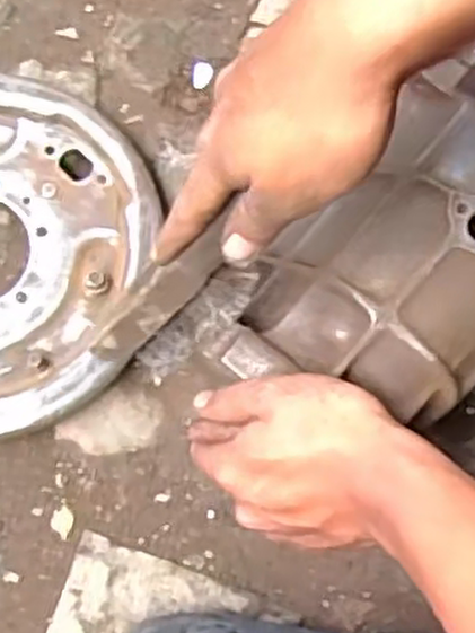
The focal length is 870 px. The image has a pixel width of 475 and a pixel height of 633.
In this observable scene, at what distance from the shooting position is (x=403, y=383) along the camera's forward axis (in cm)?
46.8

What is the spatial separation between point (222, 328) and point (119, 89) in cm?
37.9

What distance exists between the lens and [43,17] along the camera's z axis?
0.79 metres

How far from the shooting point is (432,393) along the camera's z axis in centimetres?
47.6

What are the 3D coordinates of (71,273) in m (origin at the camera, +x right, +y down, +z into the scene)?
(-0.133, -0.034, 0.691)

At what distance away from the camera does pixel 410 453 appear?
394 millimetres

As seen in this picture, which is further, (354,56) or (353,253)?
(353,253)

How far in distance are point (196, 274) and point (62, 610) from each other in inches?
12.94

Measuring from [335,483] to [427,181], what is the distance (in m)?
0.17

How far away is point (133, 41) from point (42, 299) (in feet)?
0.87

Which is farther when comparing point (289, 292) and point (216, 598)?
point (216, 598)

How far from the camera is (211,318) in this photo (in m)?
0.47

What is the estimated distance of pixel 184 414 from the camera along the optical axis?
0.69 metres

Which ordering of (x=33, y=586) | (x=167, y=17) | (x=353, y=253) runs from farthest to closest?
(x=167, y=17) > (x=33, y=586) > (x=353, y=253)

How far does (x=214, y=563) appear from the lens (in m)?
0.67

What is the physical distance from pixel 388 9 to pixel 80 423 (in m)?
0.46

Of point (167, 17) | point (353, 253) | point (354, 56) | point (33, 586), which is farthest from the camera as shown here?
point (167, 17)

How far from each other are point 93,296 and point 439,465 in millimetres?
370

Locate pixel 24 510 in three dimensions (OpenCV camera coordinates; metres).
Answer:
(-0.166, 0.151, 0.663)

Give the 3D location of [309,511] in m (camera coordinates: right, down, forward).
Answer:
(0.035, 0.096, 0.431)

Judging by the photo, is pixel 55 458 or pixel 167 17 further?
pixel 167 17

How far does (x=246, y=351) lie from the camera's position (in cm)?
45.9

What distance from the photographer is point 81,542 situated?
656 mm
